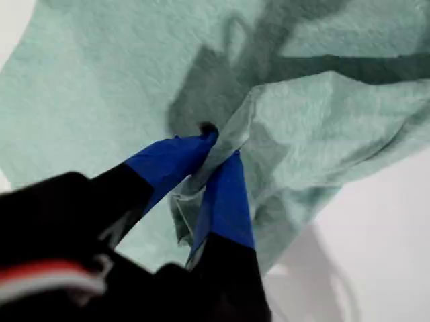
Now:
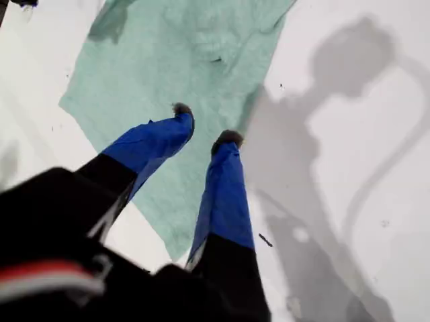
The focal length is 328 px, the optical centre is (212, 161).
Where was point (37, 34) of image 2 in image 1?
out of view
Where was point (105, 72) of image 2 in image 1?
[16, 116]
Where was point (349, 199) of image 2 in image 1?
out of view
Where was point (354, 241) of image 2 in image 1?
out of view
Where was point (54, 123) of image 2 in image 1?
out of view
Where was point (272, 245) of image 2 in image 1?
out of view
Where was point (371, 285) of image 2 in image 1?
out of view
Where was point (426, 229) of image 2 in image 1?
out of view
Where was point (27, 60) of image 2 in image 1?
out of view
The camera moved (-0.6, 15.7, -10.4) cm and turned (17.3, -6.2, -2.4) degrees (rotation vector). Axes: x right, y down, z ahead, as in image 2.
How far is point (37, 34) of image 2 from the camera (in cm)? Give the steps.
Match in image 1: out of view, so can't triangulate
Estimated depth ~ 47.7 cm
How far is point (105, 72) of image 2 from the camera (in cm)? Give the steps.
Match in image 1: (16, 116)
Lens distortion: small
With the camera's turn undone = (16, 116) rotated by (-17.3, 6.2, 2.4) degrees = (61, 209)
Disparity in y = 209 - 72 = 137 px
Pixels from centre = 209 - 161 = 48 px
Depth = (focal length * move down - pixels from centre * move ahead) / disparity = (328 * 15.7 - 48 * (-10.4)) / 137 = (5149.6 - (-499.2)) / 137 = 5648.8 / 137 = 41.2 cm
